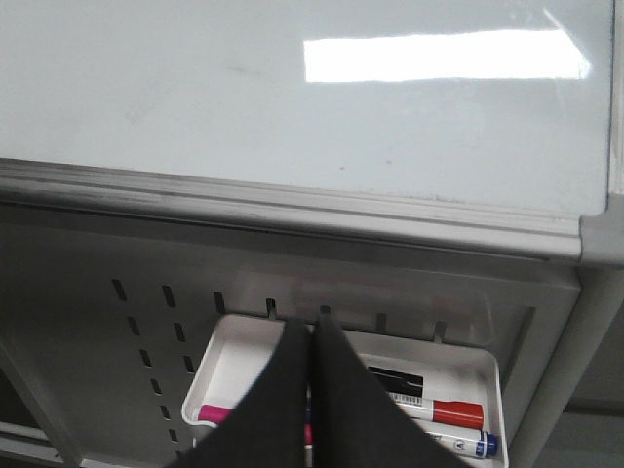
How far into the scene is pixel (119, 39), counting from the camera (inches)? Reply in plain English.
From the viewpoint of this photo, pixel (119, 39) is 10.4 in away.
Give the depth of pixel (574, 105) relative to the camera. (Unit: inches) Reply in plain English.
Seen from the camera, pixel (574, 105) lies at a depth of 9.2 in.
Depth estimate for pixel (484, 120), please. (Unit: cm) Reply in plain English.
The depth of pixel (484, 120) is 23.8 cm.
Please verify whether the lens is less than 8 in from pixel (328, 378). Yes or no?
Yes
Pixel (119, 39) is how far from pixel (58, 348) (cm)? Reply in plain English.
The 3D distance between pixel (58, 348) and pixel (119, 39) comes to 31.6 cm.
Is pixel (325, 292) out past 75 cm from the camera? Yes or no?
No
